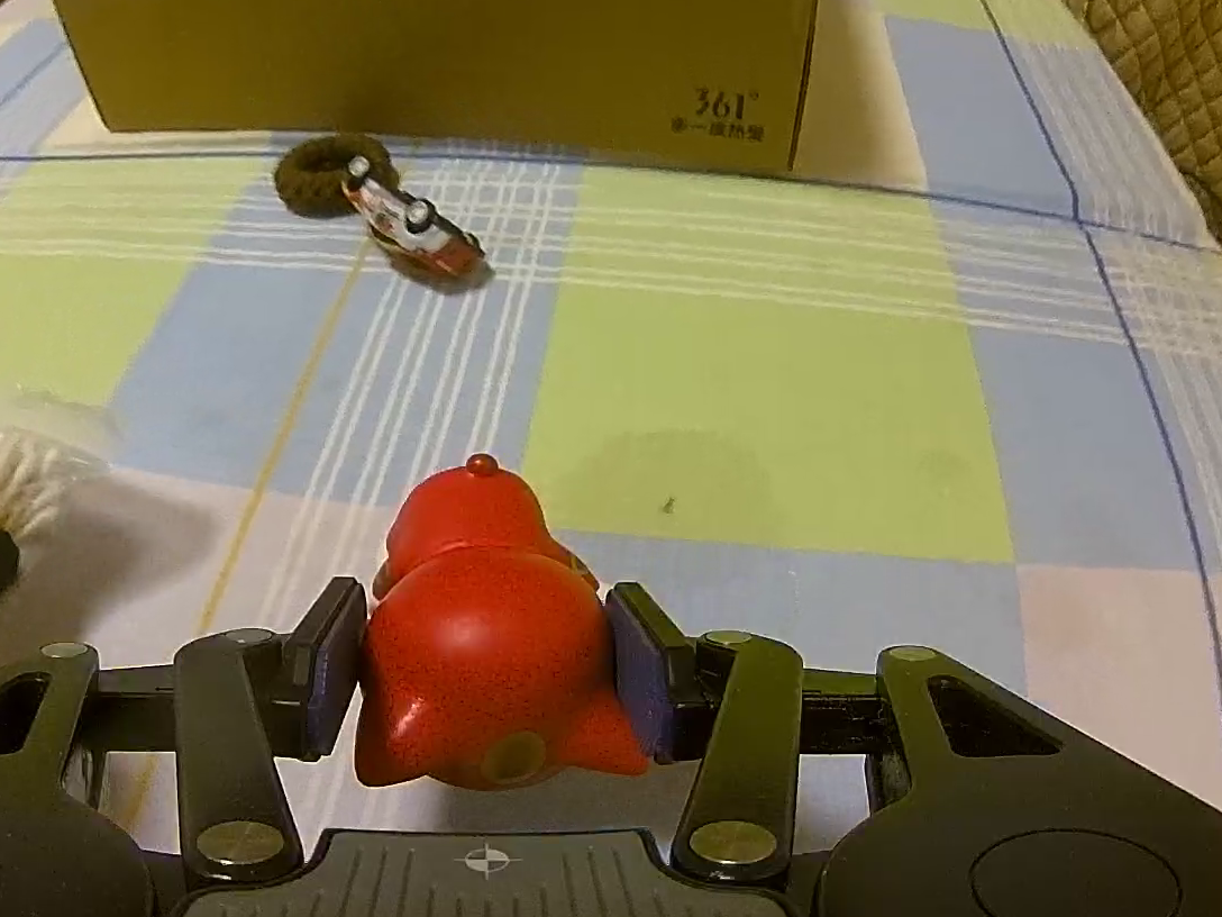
Query: Does the right side of the frame lie nearer to the toy car seen at <409, 227> than the left side does?
Result: no
Query: Should a rope on the toy car seen at <409, 227> be pulled rightwards to centre it in the frame?
Result: yes
